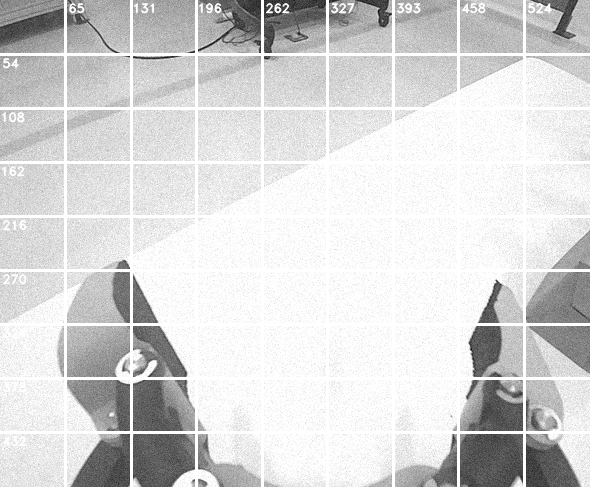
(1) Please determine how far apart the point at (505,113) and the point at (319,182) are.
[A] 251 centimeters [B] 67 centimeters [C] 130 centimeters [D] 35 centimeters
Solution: D
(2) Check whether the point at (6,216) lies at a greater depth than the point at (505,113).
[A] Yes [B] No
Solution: A
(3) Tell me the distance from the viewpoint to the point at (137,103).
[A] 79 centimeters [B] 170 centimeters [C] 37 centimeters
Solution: B
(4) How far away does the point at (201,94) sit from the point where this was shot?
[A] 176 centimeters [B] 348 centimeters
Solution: A
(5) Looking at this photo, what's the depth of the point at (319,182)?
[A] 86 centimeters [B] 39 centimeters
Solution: B
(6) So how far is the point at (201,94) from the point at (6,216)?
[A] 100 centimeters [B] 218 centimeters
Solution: A
